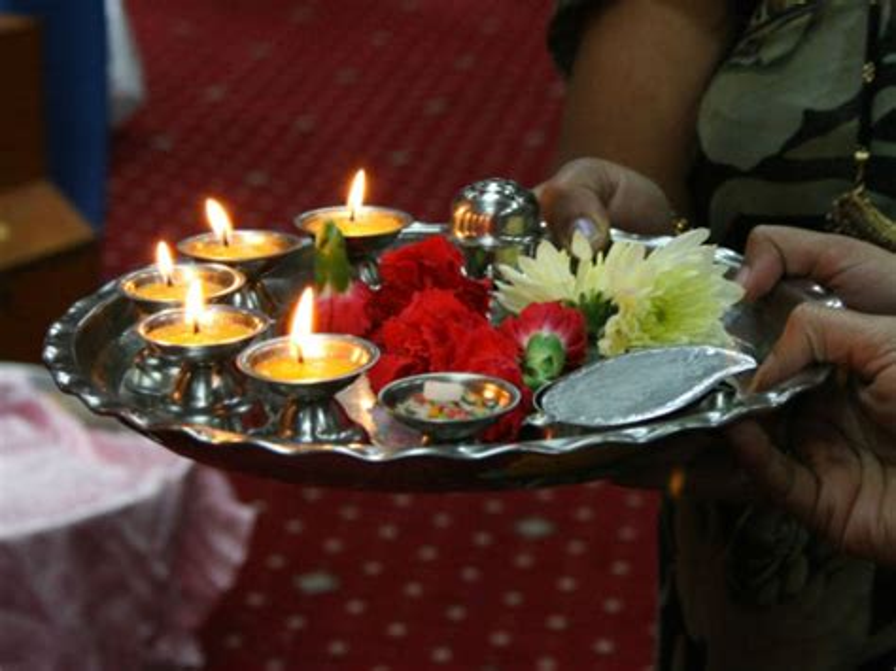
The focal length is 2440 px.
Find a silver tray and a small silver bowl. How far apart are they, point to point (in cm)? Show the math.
Silver tray: pixel (390, 445), depth ~ 91.4 cm
Small silver bowl: pixel (445, 384), depth ~ 92.8 cm
Offset across the image ~ 3.0 cm
Depth offset = 92.8 - 91.4 = 1.4 cm
Total distance = sqrt(offset across the image**2 + depth offset**2) = sqrt(3.0**2 + 1.4**2) = 3.3 cm
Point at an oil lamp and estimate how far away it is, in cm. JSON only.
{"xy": [310, 377], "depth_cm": 92.2}
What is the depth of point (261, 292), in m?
1.072
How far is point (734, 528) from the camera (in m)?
1.096
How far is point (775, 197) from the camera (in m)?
1.049
